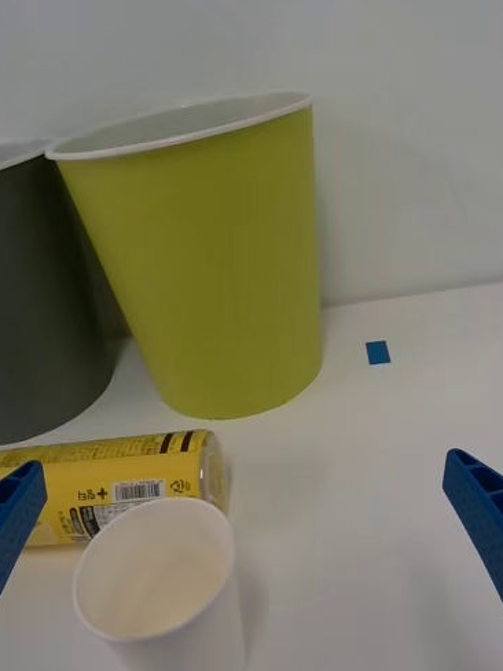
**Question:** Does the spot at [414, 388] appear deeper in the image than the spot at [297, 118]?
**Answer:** Yes.

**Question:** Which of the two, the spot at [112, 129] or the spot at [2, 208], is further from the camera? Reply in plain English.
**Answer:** the spot at [112, 129]

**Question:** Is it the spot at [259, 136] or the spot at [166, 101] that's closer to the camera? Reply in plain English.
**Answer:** The spot at [259, 136], by the look of it.

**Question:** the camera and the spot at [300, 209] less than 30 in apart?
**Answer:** Yes.

